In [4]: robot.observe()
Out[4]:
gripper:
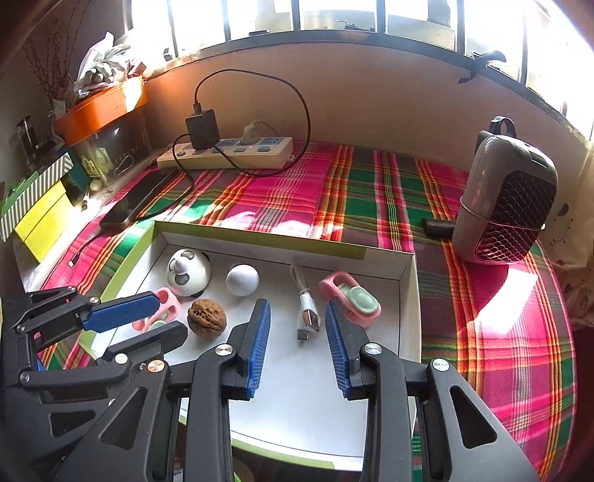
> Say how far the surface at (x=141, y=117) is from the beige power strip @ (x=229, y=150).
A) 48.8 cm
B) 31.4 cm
B
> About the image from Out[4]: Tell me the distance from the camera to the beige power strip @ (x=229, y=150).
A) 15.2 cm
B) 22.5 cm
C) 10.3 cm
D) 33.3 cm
D
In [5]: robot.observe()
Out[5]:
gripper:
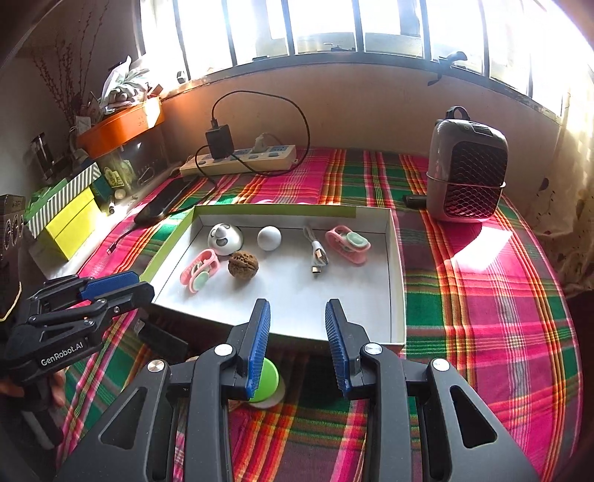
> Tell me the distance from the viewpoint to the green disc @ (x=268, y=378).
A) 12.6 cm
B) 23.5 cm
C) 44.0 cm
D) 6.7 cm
A
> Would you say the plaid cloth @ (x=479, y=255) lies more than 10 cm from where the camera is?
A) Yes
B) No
A
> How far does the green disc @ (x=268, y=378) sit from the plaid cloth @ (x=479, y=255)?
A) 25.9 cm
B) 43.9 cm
A
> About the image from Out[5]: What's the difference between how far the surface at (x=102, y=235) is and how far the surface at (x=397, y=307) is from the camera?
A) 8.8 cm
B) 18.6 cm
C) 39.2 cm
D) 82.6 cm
B
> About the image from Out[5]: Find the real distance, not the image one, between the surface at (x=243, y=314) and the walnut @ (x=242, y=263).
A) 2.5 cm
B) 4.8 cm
B
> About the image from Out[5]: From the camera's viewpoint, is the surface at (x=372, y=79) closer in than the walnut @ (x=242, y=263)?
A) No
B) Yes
A
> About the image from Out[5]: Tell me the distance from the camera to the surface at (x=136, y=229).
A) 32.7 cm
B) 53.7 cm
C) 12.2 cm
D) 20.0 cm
A
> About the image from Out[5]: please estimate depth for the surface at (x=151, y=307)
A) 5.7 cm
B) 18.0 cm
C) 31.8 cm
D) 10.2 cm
B
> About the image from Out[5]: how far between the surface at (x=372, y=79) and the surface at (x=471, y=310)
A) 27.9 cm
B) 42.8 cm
B
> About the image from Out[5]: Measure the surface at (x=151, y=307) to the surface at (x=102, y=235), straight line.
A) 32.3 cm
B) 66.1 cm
A
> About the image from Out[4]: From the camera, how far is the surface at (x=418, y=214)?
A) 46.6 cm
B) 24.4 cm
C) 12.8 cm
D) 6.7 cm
B
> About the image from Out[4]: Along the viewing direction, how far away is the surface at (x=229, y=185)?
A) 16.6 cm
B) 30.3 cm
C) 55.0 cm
B
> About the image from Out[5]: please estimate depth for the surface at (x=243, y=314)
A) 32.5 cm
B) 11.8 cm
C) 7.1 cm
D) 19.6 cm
D
